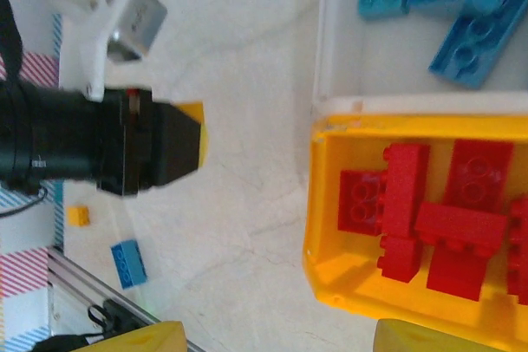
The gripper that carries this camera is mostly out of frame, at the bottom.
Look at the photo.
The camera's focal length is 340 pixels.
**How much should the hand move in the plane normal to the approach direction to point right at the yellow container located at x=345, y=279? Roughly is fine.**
right: 5 cm; down: 8 cm

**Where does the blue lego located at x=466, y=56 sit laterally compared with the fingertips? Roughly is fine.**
right: 12 cm

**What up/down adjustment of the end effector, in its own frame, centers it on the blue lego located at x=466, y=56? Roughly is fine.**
up: 6 cm

